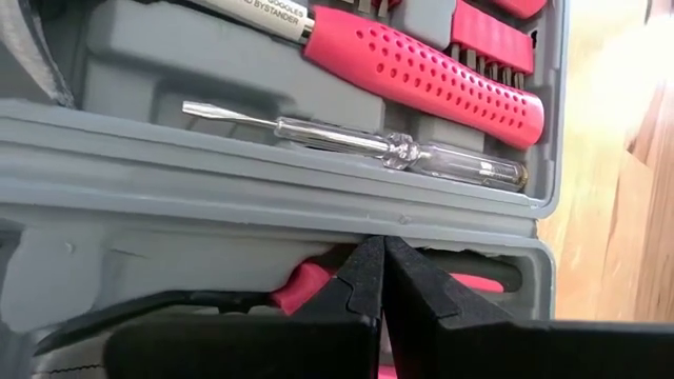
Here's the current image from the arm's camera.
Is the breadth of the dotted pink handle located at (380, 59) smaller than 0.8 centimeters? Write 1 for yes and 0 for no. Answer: 0
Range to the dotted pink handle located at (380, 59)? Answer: 10.5 centimeters.
